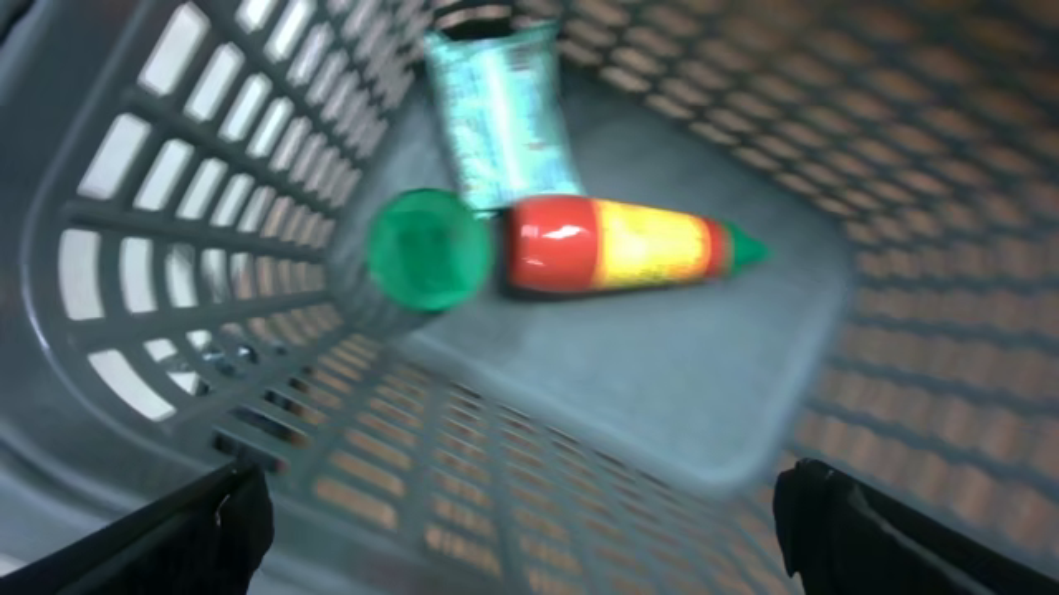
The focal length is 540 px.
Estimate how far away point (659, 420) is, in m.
0.390
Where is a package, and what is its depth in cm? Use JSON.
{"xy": [493, 75], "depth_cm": 33.4}
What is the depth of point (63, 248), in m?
0.142
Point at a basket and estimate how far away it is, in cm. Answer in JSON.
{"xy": [240, 138], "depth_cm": 20.6}
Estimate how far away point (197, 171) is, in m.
0.192
